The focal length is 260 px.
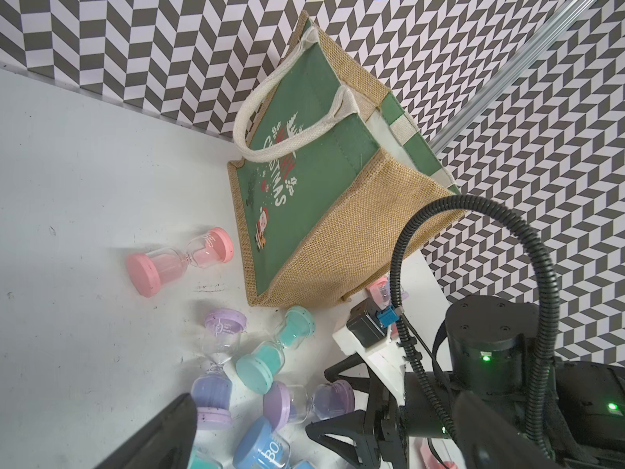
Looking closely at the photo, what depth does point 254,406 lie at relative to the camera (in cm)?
27.3

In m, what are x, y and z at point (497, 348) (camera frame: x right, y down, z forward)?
(0.129, 0.075, 0.185)

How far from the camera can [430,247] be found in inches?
31.58

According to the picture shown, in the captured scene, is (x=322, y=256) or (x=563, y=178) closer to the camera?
(x=322, y=256)

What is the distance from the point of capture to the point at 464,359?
202mm

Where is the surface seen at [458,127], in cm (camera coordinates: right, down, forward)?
(39.3, -27.0, 72.9)

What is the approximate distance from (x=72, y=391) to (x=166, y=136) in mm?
318

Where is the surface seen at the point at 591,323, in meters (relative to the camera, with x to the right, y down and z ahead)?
(0.566, 0.169, 0.542)

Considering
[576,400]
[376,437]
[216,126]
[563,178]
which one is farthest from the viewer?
[563,178]

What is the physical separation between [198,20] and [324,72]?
0.735 ft

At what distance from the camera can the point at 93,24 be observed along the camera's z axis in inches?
12.58

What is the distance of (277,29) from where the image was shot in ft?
1.316

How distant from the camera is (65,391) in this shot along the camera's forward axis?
19.4cm

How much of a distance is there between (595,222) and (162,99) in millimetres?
837

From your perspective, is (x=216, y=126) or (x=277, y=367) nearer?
(x=277, y=367)

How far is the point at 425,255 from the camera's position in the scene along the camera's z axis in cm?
81.1

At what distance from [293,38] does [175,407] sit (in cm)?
39.2

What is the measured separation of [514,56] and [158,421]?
882 millimetres

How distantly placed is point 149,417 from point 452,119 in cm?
85.4

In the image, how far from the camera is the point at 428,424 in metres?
0.231

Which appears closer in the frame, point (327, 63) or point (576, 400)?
point (576, 400)

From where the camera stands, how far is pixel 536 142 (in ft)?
2.051

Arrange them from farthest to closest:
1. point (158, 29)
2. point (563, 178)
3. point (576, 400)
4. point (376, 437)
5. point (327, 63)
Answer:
1. point (563, 178)
2. point (158, 29)
3. point (327, 63)
4. point (376, 437)
5. point (576, 400)
